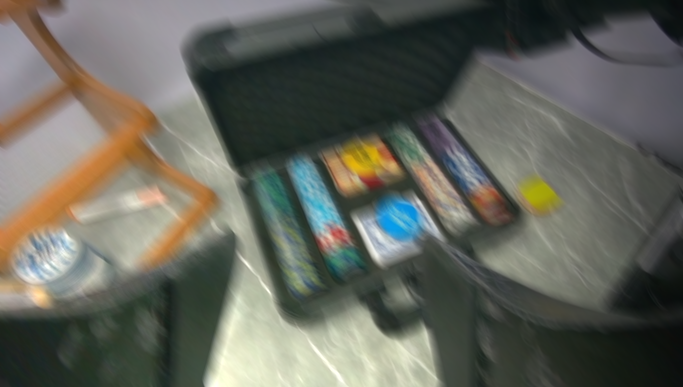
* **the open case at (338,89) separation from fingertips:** 28.9 centimetres
